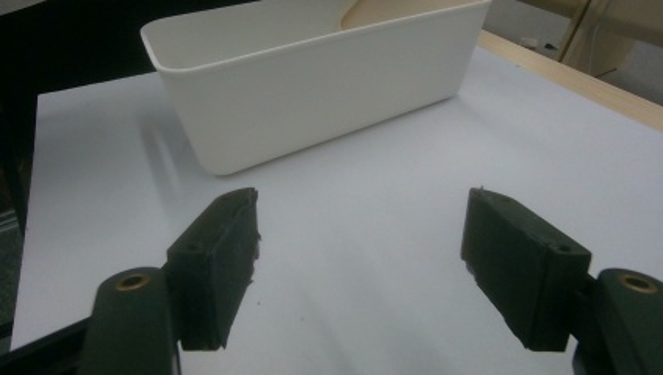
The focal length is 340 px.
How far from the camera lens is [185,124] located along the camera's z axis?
231mm

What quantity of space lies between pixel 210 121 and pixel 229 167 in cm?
4.4

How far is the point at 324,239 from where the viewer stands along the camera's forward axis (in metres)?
0.225

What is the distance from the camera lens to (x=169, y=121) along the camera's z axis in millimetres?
319

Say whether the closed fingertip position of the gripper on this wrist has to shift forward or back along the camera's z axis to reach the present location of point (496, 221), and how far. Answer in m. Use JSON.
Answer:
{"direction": "back", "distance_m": 0.028}

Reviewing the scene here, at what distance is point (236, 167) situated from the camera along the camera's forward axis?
26.1 cm

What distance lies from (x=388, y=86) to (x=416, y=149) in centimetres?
5.8

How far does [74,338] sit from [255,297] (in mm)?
143

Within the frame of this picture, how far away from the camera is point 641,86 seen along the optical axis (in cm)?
160.0

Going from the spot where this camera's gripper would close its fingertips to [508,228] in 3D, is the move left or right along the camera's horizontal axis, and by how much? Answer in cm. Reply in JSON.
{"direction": "right", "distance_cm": 3.3}

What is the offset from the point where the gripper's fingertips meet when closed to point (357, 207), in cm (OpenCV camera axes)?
(1.0, 0.8, 13.3)

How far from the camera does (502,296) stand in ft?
0.269

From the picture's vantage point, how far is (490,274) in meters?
0.087

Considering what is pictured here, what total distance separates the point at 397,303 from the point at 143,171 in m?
0.220

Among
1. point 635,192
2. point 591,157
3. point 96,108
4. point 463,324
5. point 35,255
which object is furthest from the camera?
point 96,108

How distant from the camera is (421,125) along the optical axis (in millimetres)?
312

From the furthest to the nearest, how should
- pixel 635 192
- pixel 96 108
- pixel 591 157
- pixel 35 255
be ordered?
1. pixel 96 108
2. pixel 591 157
3. pixel 635 192
4. pixel 35 255

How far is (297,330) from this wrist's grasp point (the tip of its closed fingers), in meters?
0.105

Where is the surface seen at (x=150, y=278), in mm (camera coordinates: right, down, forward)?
(-35, 18, 66)

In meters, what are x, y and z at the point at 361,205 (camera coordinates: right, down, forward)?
(0.022, 0.013, 0.246)

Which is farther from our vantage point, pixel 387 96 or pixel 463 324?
pixel 387 96

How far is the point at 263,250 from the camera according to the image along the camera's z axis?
0.722 ft

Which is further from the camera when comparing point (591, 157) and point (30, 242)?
point (591, 157)

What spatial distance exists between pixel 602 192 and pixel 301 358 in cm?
24.6

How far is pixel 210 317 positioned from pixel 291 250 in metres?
0.152

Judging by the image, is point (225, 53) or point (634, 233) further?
point (225, 53)

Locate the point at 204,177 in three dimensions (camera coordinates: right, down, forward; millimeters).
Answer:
(-100, -8, 268)
